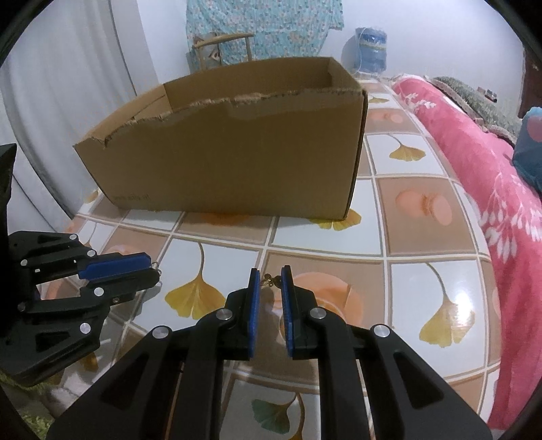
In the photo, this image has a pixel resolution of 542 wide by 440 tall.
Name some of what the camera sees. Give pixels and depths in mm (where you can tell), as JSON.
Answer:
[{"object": "blue water jug", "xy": [370, 47]}, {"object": "glossy tabletop", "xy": [440, 216], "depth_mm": 147}, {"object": "plain white wall", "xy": [423, 30]}, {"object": "pale curtain", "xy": [60, 101]}, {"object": "pink floral blanket", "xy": [491, 189]}, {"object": "teal patterned cloth", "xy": [264, 30]}]

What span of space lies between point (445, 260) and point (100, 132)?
0.403 meters

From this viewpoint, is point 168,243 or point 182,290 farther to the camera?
point 168,243

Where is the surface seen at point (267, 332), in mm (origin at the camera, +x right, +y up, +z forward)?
(-1, -73, 127)

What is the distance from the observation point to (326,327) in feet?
0.229

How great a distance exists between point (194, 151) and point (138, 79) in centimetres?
175.0

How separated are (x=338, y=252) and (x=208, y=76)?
0.334m

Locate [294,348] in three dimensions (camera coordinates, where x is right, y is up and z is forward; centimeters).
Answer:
(0.9, -4.6, 6.6)

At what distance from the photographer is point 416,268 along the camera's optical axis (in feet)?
0.428

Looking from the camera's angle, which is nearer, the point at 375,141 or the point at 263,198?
the point at 263,198

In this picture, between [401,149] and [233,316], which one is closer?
[233,316]

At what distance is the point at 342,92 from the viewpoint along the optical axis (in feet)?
0.305

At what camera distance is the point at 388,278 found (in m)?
0.135

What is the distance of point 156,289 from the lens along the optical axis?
156 mm

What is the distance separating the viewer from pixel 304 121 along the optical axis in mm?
112

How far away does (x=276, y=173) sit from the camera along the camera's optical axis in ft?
0.490

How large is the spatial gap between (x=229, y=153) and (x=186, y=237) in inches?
3.70

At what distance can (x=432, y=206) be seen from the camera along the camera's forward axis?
156 millimetres
